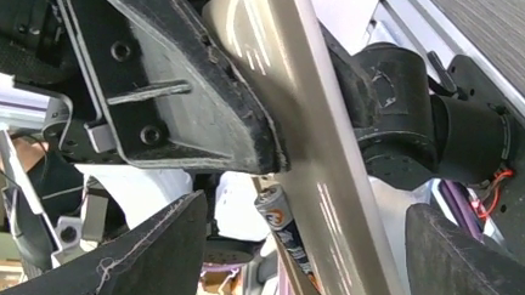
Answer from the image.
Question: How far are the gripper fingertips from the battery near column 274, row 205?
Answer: My estimate: 9 millimeters.

